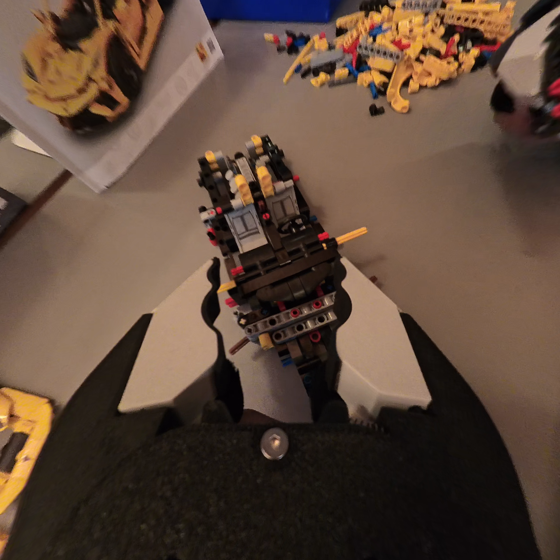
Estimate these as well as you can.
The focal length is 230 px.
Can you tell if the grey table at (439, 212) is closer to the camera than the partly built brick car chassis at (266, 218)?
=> No
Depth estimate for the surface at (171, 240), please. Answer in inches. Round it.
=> 9 inches
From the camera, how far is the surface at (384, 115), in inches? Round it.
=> 10 inches
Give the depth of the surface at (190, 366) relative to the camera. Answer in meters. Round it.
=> 0.07 meters
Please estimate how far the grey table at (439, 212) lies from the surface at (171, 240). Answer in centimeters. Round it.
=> 25 centimeters
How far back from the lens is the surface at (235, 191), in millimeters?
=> 169 millimeters
